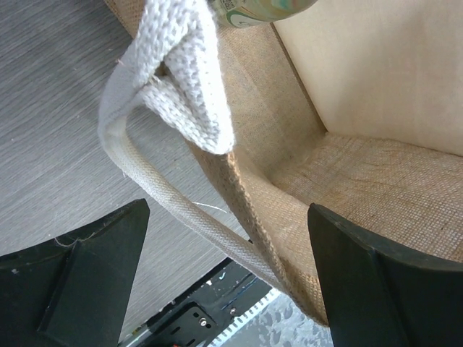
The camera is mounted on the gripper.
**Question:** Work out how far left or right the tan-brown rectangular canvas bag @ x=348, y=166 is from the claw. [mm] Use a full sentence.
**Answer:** The off-center distance of the tan-brown rectangular canvas bag @ x=348, y=166 from the gripper centerline is 133 millimeters right.

